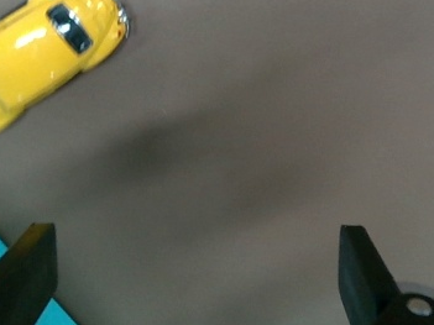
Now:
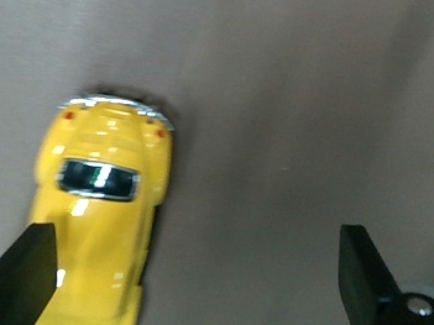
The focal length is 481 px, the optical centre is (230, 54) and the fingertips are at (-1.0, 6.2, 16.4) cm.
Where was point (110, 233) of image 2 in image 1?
[47, 62]
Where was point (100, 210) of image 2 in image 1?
[53, 44]
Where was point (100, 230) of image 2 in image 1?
[44, 56]
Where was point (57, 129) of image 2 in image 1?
out of view
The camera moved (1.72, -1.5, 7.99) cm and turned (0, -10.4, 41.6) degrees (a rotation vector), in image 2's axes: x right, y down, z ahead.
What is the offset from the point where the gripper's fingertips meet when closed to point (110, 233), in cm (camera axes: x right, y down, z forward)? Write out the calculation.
In image 1: (47, 62)
Lens distortion: small
With the camera's turn undone = (47, 62) rotated by (0, 10.4, -41.6) degrees = (183, 146)
Shift in y = 146 - 233 = -87 px
Pixels from centre = 146 - 54 = 92 px
Depth = (focal length · move down - pixels from centre · move ahead) / shift = (481 · (-1.5) - 92 · 7.99) / (-87) = (-721.5 - 735.08) / (-87) = -1456.58 / (-87) = 16.7 cm
Right of the camera = (x - centre x) · depth / focal length = (110 - 230) · 16.7 / 481 = -4.2 cm
Down from the camera = (y - centre y) · depth / focal length = (233 - 54) · 16.7 / 481 = 6.2 cm
From the fingertips = (right, down, depth) - fingertips = (-4.2, 6.2, 16.7) - (-1.0, 6.2, 16.4) = (-3.2, 0.0, 0.3) cm
If I closed now, would that point be between the fingertips? maybe
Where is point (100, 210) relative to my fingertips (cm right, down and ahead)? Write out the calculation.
In image 1: (53, 44)
Lens distortion: small
With the camera's turn undone = (53, 44) rotated by (0, 10.4, -41.6) degrees = (176, 130)
Shift in y = 130 - 210 = -80 px
Pixels from centre = 130 - 54 = 76 px
Depth = (focal length · move down - pixels from centre · move ahead) / shift = (481 · (-1.5) - 76 · 7.99) / (-80) = (-721.5 - 607.24) / (-80) = -1328.74 / (-80) = 16.6 cm
Right of the camera = (x - centre x) · depth / focal length = (100 - 230) · 16.6 / 481 = -4.5 cm
Down from the camera = (y - centre y) · depth / focal length = (210 - 54) · 16.6 / 481 = 5.4 cm
From the fingertips = (right, down, depth) - fingertips = (-4.5, 5.4, 16.6) - (-1.0, 6.2, 16.4) = (-3.5, -0.8, 0.2) cm
If I closed now, would that point be between the fingertips? maybe
